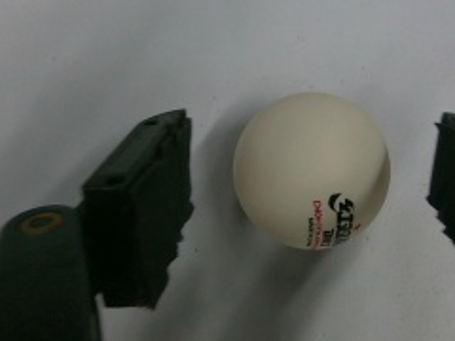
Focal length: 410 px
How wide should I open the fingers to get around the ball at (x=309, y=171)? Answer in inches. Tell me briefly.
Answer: The true width of the ball at (x=309, y=171) is 1.4in.
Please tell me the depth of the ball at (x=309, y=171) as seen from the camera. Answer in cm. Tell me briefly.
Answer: Looking through the camera, the ball at (x=309, y=171) is about 8.9cm away.
